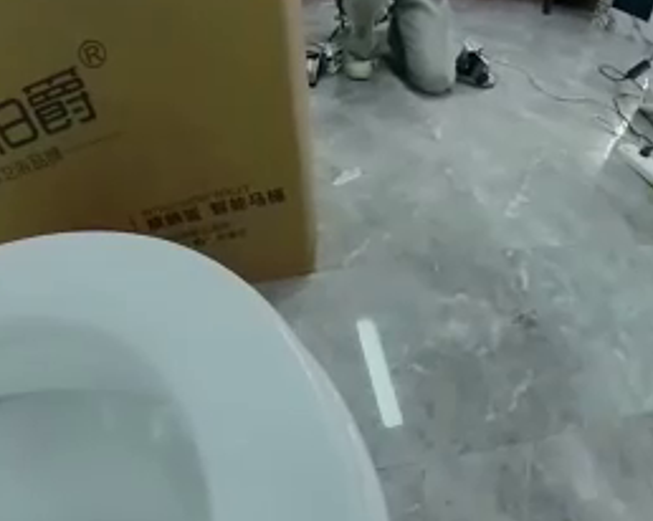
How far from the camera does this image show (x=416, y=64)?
1.342 metres

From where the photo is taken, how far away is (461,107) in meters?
1.309

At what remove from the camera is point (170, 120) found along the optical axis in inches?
20.37

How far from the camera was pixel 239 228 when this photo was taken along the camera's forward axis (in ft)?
2.252

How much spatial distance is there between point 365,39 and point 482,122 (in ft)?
1.766

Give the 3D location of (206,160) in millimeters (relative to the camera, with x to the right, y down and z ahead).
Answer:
(-176, -153, 577)

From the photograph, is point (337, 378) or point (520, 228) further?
point (520, 228)

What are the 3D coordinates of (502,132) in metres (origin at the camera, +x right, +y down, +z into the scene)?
(0.549, -0.429, 1.196)

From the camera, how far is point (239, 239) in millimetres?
703

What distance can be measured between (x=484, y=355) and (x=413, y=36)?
116.1cm

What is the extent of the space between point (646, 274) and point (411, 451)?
0.744 meters

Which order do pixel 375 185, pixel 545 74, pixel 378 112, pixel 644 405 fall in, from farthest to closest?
pixel 545 74, pixel 378 112, pixel 375 185, pixel 644 405

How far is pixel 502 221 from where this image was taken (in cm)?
90.1

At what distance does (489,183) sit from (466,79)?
64.2cm

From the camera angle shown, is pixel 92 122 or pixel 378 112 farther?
pixel 378 112

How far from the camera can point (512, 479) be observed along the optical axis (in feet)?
1.642

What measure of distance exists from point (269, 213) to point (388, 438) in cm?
43.0

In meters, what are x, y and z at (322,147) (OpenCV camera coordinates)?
(-0.011, -0.327, 1.139)

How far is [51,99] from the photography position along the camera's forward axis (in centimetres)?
44.8

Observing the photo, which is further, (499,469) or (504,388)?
(504,388)

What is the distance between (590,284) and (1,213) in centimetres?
114.1

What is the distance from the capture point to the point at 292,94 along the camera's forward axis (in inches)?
21.13

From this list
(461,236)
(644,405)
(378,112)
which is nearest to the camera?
(644,405)
